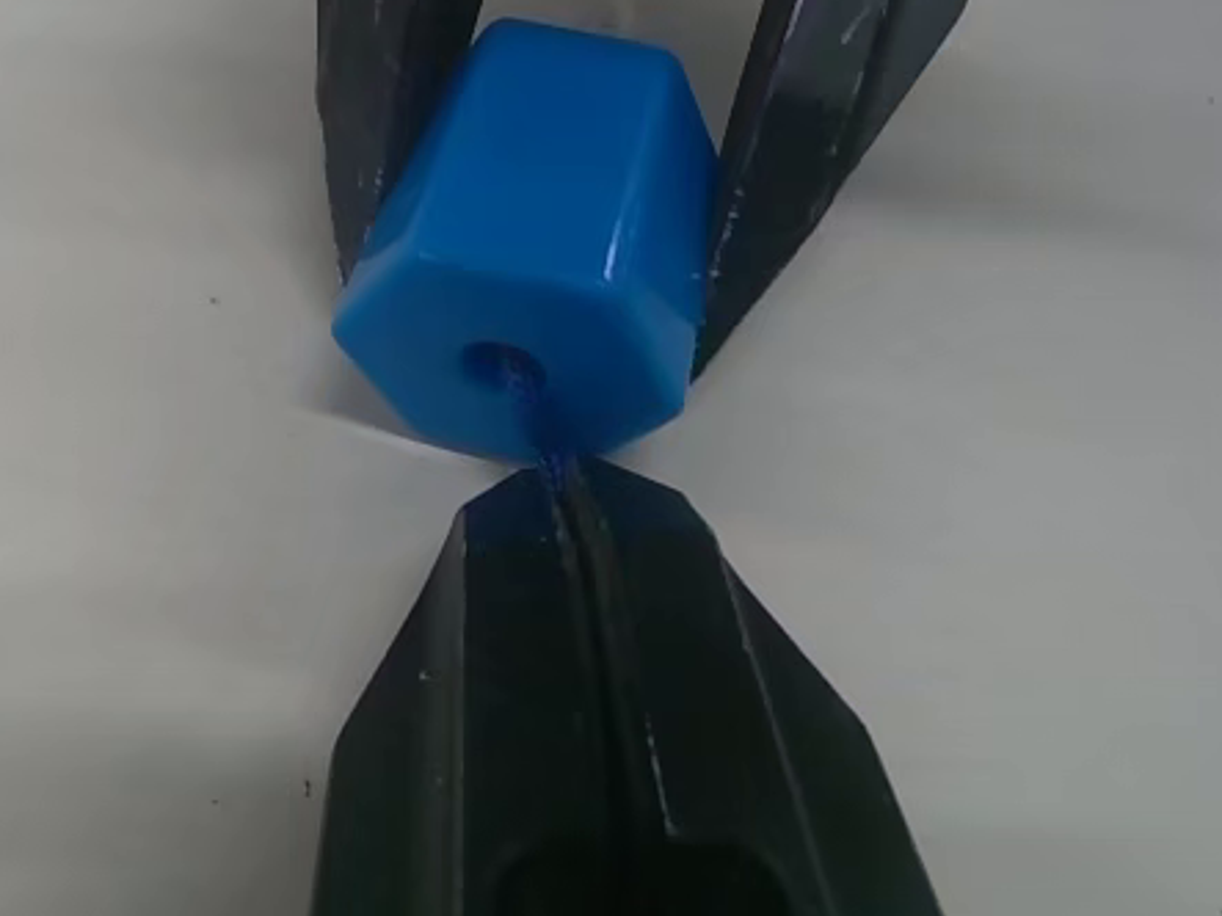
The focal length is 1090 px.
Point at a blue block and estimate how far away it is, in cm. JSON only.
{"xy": [539, 230], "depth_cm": 9.0}
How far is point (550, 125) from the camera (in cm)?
9.7
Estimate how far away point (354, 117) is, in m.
0.102
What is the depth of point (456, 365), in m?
0.097
